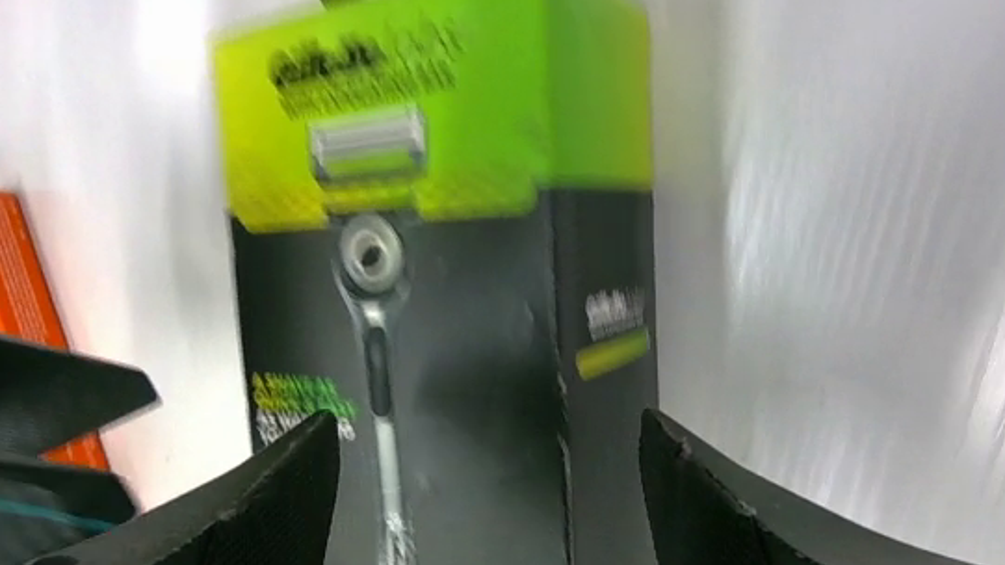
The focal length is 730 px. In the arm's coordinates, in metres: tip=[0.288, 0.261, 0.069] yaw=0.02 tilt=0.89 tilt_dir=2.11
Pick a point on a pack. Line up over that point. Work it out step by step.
Pack: pixel (443, 365)
Going straight down, the gripper lands at: (501, 423)
Gap right in the image ≈ -0.015 m
Gap up in the image ≈ 0.011 m
Image right, in the arm's axes = (cos(yaw), sin(yaw)) = (cos(0.02), sin(0.02)) = (1.000, 0.020)
Image up, in the arm's axes = (-sin(yaw), cos(yaw)) = (-0.020, 1.000)
Move = gap right × image right + gap up × image up = -0.015 × (1.000, 0.020) + 0.011 × (-0.020, 1.000) = (-0.015, 0.011) m
New position = tip + move = (0.288, 0.261) + (-0.015, 0.011) = (0.273, 0.272) m
Length of the move = √((-0.015)² + 0.011²) = 0.019 m
Lined up before the move (within 0.02 m)? 0.019 < 0.02, so yes
